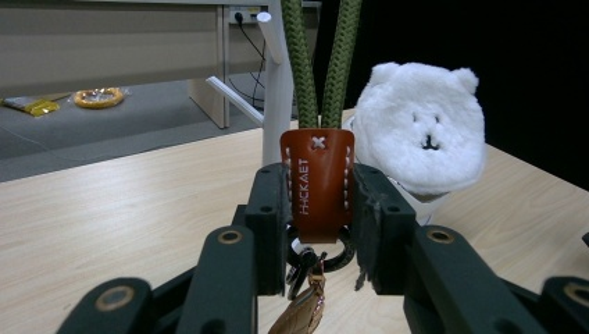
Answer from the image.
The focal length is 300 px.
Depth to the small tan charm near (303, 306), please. 9.0 cm
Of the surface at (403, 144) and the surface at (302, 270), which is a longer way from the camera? the surface at (403, 144)
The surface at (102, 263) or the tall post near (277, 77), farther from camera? the surface at (102, 263)
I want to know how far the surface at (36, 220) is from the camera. 30.1 cm
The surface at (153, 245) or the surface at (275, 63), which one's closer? the surface at (275, 63)
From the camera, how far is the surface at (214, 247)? 6.6 cm
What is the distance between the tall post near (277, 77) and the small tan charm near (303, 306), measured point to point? 14.7 cm
